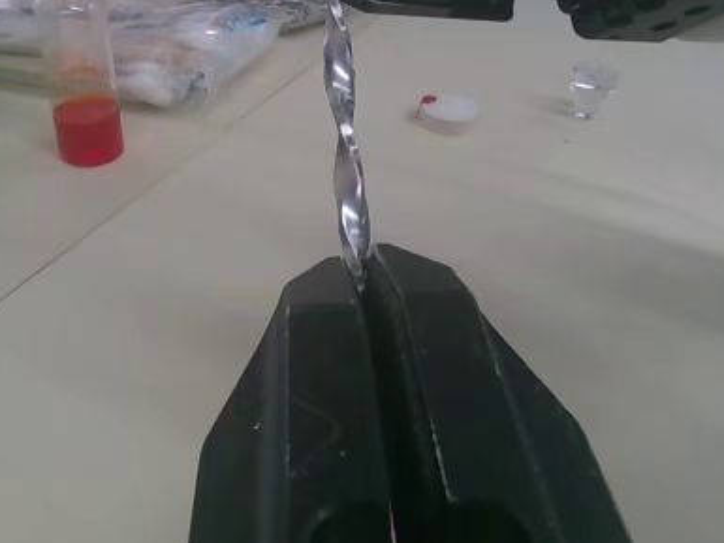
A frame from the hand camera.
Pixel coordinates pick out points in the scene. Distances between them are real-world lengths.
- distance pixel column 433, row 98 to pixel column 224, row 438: 42.5 centimeters.
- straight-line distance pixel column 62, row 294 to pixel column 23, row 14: 24.8 centimeters.
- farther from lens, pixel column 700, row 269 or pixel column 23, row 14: Pixel column 23, row 14.
